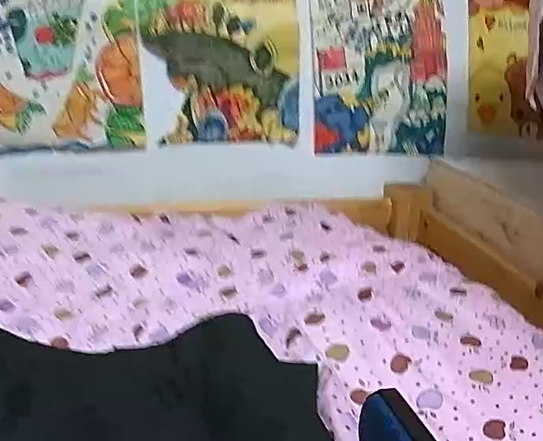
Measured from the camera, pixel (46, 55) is 71.3 centimetres away.
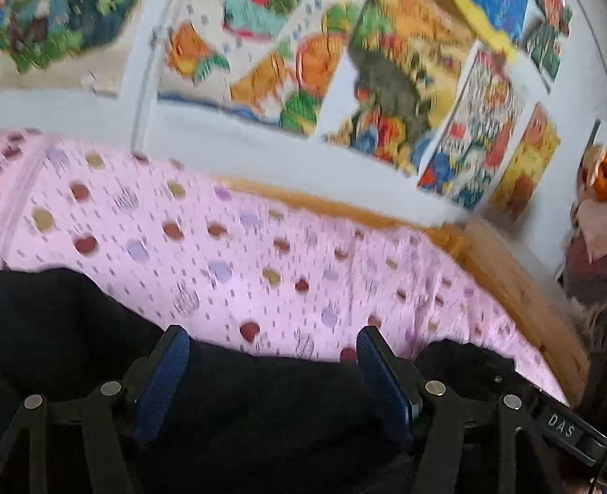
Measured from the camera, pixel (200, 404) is 13.9 centimetres away.
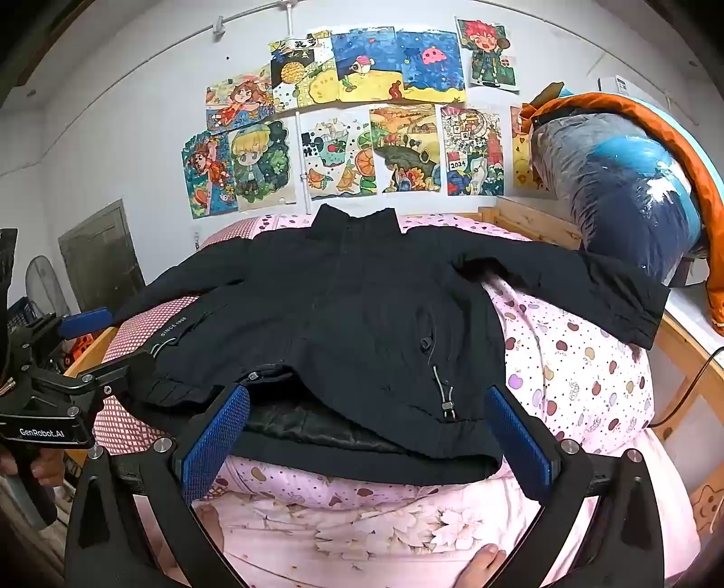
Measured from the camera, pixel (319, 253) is 65.1 centimetres away.
